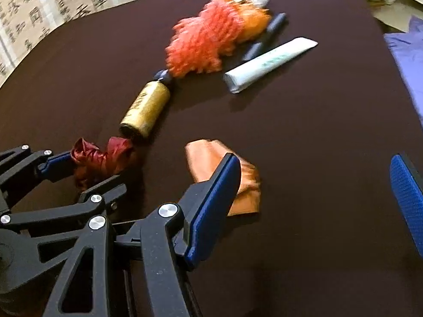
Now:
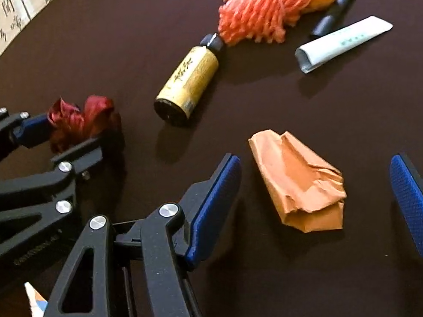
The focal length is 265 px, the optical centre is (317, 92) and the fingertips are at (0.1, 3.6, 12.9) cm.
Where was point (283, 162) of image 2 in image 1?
[209, 163]
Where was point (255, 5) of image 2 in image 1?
[193, 42]
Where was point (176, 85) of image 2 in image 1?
[135, 112]
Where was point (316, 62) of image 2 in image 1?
[242, 83]
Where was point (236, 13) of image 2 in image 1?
[178, 51]
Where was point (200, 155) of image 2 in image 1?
[155, 167]
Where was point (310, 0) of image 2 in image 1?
[240, 31]
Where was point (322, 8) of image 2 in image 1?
[253, 37]
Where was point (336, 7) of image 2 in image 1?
[266, 34]
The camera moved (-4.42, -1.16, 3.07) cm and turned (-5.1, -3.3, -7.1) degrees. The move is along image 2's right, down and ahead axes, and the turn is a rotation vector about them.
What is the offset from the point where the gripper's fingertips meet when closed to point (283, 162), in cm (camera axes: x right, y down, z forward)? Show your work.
Match in image 1: (209, 163)
Lens distortion: too large to triangulate
Estimated depth ≈ 11.7 cm
Right of the camera = (x − centre x) × depth ÷ focal length = (283 − 317) × 11.7 ÷ 265 = -1.5 cm
Down from the camera = (y − centre y) × depth ÷ focal length = (162 − 92) × 11.7 ÷ 265 = 3.1 cm
From the fingertips = (right, down, depth) − fingertips = (-1.5, 3.1, 11.7) − (0.1, 3.6, 12.9) = (-1.6, -0.5, -1.2) cm
Would closing now pinch that exact spot? yes
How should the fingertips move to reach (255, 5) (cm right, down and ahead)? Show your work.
Match in image 1: (193, 42)
Lens distortion: too large to triangulate
Estimated depth ≈ 17.6 cm
Right of the camera ≈ -4.3 cm
Down from the camera ≈ -6.1 cm
From the fingertips = (right, down, depth) − fingertips = (-4.3, -6.1, 17.6) − (0.1, 3.6, 12.9) = (-4.4, -9.7, 4.7) cm
Would closing now pinch that exact spot? no
